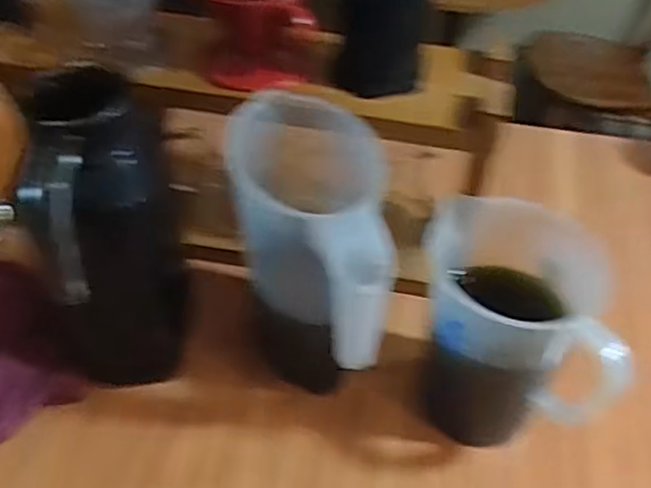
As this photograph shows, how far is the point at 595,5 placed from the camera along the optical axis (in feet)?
7.361

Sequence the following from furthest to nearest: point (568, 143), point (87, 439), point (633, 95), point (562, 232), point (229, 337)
point (633, 95) → point (568, 143) → point (229, 337) → point (87, 439) → point (562, 232)

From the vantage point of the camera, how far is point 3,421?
1.690 ft

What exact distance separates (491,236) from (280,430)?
8.95 inches

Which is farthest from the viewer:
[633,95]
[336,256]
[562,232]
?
[633,95]

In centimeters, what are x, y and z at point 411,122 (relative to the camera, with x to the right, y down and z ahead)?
(6.8, -9.6, 51.5)

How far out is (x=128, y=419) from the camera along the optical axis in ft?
1.740

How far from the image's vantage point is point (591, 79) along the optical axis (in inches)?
91.57

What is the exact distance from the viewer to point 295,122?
47.7 centimetres

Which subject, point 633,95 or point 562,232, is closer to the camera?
point 562,232

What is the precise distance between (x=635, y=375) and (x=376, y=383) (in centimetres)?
22.7

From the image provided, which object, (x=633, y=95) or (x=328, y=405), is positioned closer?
(x=328, y=405)

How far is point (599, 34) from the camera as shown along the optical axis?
227.8cm

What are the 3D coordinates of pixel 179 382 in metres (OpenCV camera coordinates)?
(-0.126, 0.120, 0.562)

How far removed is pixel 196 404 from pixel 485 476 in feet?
0.781

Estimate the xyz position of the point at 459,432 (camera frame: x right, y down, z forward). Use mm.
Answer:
(106, 149, 513)

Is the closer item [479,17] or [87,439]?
[87,439]

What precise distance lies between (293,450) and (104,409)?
159mm

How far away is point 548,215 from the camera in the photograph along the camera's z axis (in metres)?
0.462

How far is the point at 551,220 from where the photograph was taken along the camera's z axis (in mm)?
462

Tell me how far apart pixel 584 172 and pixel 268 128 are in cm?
46.0

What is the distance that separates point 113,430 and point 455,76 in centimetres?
39.9

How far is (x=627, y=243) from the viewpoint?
674mm
